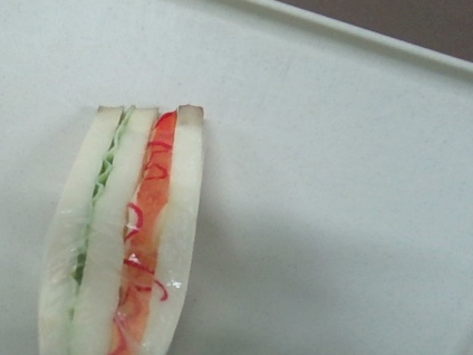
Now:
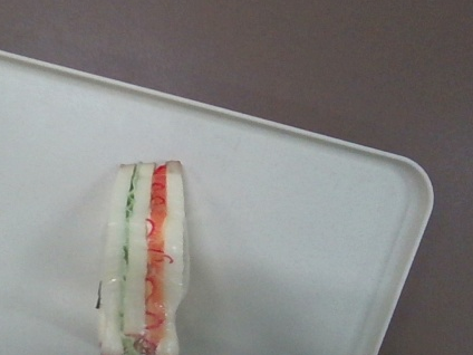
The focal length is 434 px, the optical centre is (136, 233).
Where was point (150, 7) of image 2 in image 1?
out of view
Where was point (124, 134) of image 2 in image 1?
[99, 44]
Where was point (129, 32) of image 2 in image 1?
out of view
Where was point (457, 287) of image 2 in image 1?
out of view
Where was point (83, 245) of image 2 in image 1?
[31, 224]
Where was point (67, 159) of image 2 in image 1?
[6, 83]
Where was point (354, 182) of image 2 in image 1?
out of view
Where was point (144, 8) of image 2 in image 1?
out of view
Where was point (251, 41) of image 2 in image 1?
out of view
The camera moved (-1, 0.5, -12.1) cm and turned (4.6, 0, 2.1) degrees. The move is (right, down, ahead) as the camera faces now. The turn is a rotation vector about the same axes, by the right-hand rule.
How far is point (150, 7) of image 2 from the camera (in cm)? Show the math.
Match in image 1: out of view, so can't triangulate
Depth by eye ≈ 30.6 cm
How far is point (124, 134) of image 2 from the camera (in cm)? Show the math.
Match in image 1: (99, 44)
Lens distortion: small
Corrected for the turn = (99, 44) rotated by (-4.6, 0, -2.1) degrees = (94, 86)
Parallax in y = 86 - 134 = -48 px
Pixels from centre = 86 - 233 = -147 px
Depth = (focal length * move down - pixels from centre * move ahead) / parallax = (434 * 0.5 - (-147) * (-12.1)) / (-48) = (217 - 1778.7) / (-48) = -1561.7 / (-48) = 32.5 cm
